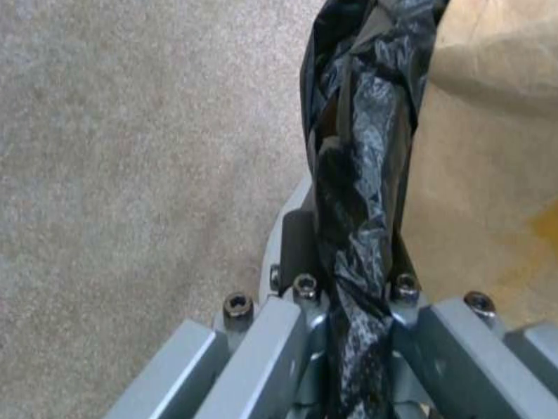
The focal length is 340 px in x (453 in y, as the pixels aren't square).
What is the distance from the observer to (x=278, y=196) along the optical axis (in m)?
0.361

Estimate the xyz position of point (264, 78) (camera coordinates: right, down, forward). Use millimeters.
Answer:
(-15, -109, 380)

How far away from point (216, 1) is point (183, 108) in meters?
0.106

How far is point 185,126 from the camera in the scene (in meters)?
0.337

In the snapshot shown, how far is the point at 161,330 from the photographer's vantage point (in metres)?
0.297

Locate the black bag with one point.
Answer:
(354, 248)

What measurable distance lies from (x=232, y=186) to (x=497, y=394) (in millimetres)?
295

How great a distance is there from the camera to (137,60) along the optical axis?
1.087 feet

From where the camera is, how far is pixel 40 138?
0.951 feet

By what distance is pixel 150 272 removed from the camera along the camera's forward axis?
0.301 meters

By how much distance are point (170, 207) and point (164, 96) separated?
82 mm

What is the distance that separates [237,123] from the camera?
357mm

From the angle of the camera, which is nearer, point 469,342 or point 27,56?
point 469,342

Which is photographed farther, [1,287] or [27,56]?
[27,56]

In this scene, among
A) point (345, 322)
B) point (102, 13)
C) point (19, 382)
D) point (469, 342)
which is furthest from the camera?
point (102, 13)

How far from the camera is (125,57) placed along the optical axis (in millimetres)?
328

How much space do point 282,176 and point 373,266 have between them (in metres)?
0.275

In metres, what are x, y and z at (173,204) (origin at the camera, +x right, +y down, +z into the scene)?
(-0.095, -0.004, 0.319)
